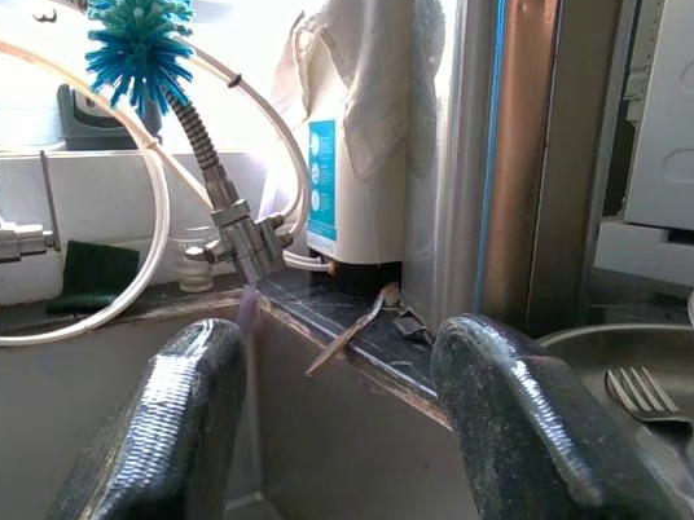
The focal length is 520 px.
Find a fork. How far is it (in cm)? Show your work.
Position in the image: (631, 386)
Opposite edges: (606, 371), (686, 422)
Size in pixels = √((686 − 606)² + (422 − 371)²) = 95 px
Actual size ≈ 4.5 cm
Depth = focal length × actual size ÷ size in pixels = 520 × 4.5 ÷ 95 = 24.6 cm
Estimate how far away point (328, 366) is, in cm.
37.2
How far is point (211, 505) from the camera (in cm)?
6.9
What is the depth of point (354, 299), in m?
0.44
